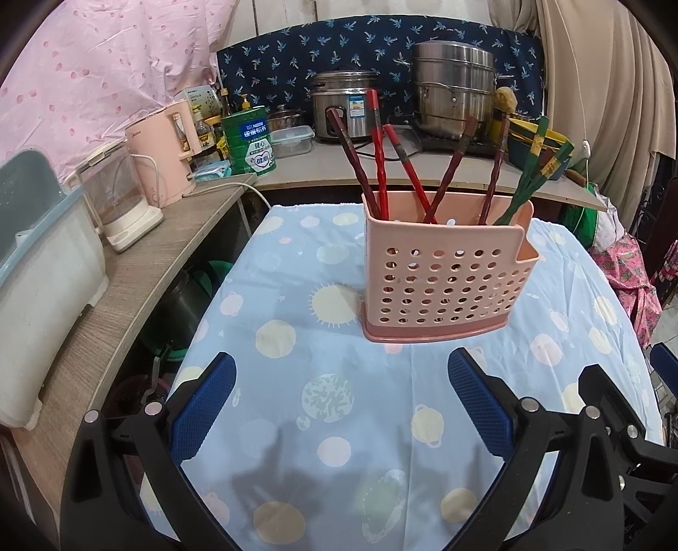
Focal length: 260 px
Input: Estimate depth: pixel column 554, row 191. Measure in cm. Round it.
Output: That's 52 cm.
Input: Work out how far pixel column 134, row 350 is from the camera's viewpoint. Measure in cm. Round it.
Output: I'd estimate 48 cm.
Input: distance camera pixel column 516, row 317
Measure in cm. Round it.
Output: Close to 28 cm.
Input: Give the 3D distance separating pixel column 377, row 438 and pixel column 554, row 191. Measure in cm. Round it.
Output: Best guess: 75 cm.
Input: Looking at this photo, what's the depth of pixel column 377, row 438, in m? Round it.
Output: 0.20 m.
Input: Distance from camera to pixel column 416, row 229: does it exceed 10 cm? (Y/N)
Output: Y
